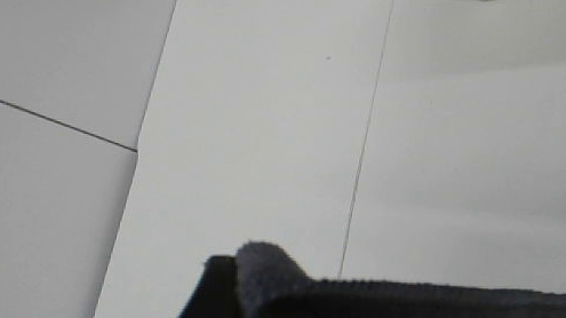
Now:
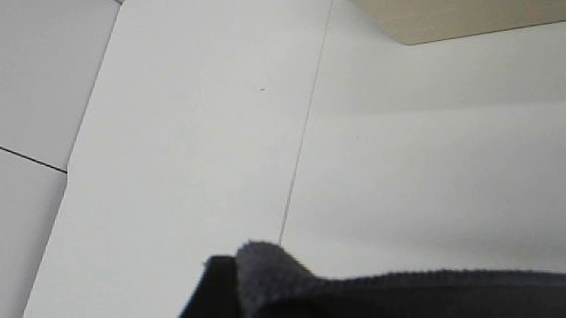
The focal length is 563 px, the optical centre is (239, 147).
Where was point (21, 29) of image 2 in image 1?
[86, 12]
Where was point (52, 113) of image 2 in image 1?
[118, 95]
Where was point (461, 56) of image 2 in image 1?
[546, 8]
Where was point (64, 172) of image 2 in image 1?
[134, 151]
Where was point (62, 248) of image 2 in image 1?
[134, 225]
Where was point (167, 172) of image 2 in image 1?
[233, 147]
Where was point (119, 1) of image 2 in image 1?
out of view
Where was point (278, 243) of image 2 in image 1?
[350, 213]
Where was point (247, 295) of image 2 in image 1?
on the gripper
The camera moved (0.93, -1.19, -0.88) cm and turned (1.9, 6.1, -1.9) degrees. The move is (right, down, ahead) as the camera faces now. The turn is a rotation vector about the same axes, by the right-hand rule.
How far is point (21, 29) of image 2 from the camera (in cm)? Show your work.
In image 1: (86, 12)
Lens distortion: small
With the camera's turn undone = (86, 12) rotated by (-1.9, -6.1, 1.9) degrees = (25, 21)
Shift in y = 21 − 29 = -8 px, too small to triangulate
Depth ≈ 112.9 cm
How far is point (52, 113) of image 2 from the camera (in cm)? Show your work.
In image 1: (118, 95)
Lens distortion: small
With the camera's turn undone = (118, 95) rotated by (-1.9, -6.1, 1.9) degrees = (56, 107)
Shift in y = 107 − 113 = -6 px, too small to triangulate
Depth ≈ 117.5 cm
